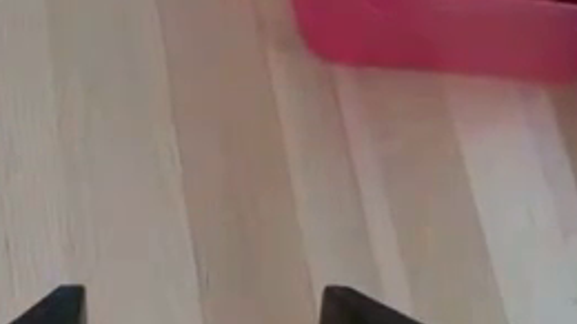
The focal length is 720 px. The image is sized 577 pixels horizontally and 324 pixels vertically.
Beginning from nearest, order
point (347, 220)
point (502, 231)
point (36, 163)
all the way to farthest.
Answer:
point (36, 163) < point (347, 220) < point (502, 231)

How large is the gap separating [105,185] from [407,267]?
0.131 meters

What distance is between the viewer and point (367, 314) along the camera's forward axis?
0.096 metres

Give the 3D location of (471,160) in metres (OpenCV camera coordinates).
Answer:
(0.081, 0.000, 0.355)

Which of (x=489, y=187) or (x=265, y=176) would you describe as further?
(x=489, y=187)

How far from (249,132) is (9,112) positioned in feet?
0.319

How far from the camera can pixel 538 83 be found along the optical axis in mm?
400

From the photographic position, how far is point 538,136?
0.383 meters

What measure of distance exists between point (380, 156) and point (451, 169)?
0.038 m

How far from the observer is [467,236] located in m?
0.334

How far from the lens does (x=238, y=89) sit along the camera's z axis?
0.304 m

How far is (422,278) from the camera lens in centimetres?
31.3

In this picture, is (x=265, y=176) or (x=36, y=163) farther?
(x=265, y=176)

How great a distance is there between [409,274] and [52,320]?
0.782ft

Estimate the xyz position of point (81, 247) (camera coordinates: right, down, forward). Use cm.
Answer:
(-7.2, 3.0, 24.2)

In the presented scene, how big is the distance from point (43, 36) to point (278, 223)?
0.117m

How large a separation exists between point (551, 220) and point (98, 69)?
222mm

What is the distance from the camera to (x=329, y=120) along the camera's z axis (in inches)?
12.66

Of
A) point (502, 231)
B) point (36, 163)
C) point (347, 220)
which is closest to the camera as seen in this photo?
point (36, 163)

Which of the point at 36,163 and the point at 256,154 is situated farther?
the point at 256,154

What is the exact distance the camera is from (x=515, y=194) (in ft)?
1.180

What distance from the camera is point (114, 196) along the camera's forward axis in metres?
0.256

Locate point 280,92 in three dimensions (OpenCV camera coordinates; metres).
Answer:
(-0.005, -0.030, 0.314)
